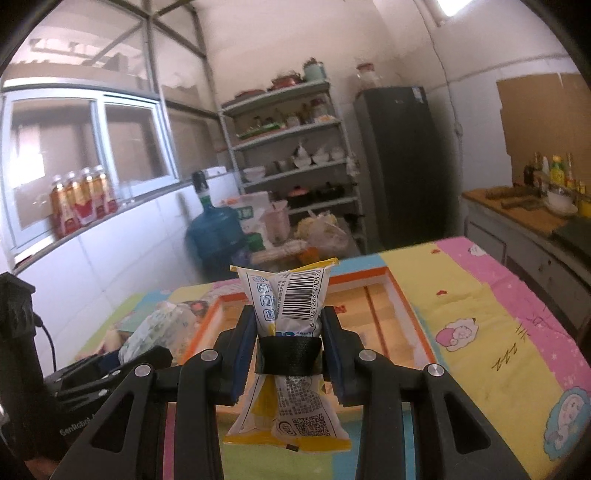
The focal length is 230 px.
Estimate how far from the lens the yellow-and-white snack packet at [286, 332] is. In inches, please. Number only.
4.1
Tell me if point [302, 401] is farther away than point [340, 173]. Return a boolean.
False
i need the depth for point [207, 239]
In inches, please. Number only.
41.0
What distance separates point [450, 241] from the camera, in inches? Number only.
16.0
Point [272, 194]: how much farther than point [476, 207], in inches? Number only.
54.2
